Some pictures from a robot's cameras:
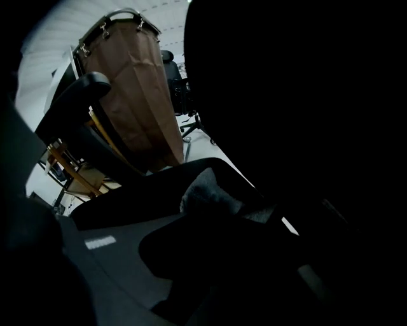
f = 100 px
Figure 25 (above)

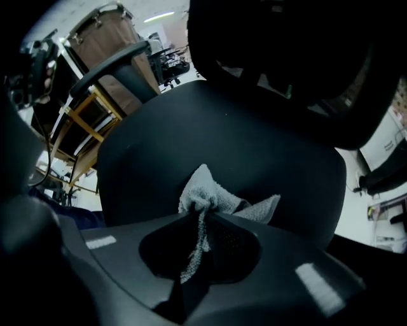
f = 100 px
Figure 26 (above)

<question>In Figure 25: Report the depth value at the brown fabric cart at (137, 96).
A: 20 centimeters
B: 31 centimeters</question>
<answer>B: 31 centimeters</answer>
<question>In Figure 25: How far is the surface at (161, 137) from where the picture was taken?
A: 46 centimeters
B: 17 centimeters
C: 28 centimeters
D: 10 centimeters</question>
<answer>A: 46 centimeters</answer>
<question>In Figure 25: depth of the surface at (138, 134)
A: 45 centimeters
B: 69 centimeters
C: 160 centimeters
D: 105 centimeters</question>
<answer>A: 45 centimeters</answer>
